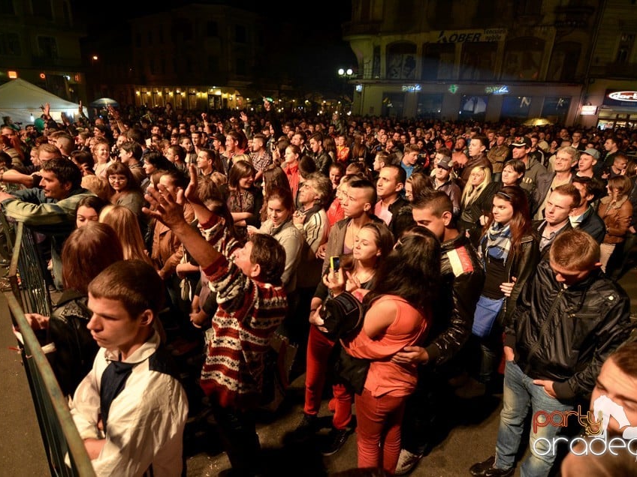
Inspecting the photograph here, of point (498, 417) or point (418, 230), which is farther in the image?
point (498, 417)

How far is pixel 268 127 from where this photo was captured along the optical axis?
15312 millimetres

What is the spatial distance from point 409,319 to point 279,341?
3.11 ft

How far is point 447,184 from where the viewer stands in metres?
5.98

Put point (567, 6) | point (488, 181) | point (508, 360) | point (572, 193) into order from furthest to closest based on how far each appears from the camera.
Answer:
point (567, 6) → point (488, 181) → point (572, 193) → point (508, 360)

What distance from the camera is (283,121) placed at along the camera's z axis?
26577 millimetres

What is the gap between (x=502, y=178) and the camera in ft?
18.2

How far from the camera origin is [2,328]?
4827 mm

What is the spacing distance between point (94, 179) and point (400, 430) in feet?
13.9

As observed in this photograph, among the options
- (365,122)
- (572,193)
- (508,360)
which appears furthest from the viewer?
(365,122)

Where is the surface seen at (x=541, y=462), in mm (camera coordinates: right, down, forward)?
(1521, 1530, 2654)

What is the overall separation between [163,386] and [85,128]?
13397 mm

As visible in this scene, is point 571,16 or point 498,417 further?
point 571,16

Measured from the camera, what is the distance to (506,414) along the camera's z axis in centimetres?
289

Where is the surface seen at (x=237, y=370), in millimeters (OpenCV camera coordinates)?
(-529, 865, 2455)

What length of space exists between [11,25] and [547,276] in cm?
5193

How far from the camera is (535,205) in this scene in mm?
6668

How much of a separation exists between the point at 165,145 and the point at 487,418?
818cm

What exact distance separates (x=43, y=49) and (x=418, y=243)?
51.5 m

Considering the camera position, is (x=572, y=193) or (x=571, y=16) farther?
(x=571, y=16)

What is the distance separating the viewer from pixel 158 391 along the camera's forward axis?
1.73 metres

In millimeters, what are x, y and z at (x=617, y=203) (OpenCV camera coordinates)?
(4631, -543, 6092)

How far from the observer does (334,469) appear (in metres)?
3.14
